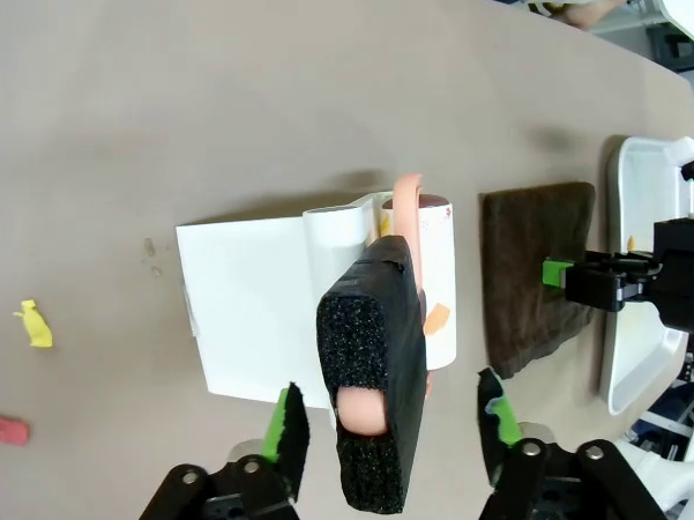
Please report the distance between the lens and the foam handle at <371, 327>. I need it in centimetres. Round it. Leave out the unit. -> 11
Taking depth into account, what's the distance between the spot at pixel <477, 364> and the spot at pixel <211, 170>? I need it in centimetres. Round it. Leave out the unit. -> 27
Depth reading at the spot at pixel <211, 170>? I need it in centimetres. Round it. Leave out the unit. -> 23
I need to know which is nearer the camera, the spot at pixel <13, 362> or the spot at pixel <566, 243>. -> spot at pixel <13, 362>
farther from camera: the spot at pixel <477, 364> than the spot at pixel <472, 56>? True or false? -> true
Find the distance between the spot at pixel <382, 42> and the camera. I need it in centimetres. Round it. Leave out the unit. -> 27
